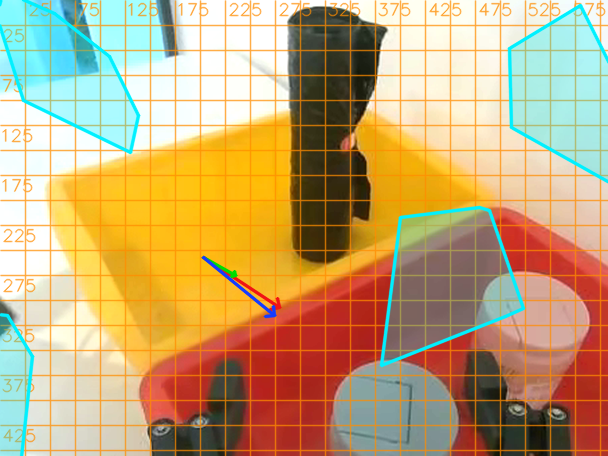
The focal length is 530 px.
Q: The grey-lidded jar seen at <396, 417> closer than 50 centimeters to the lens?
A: yes
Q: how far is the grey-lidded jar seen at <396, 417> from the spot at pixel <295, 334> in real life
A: 7.9 centimeters
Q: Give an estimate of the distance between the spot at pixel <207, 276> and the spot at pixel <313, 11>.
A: 18.3 centimeters
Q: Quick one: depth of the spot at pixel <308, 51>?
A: 28.3 centimeters
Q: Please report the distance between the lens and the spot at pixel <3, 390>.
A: 30.4 centimeters
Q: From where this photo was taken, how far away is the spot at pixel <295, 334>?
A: 26.1 centimeters
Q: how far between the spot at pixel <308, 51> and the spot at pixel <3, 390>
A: 25.5 centimeters
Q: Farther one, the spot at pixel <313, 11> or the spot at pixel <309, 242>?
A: the spot at pixel <309, 242>
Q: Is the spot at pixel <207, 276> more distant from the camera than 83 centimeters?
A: no
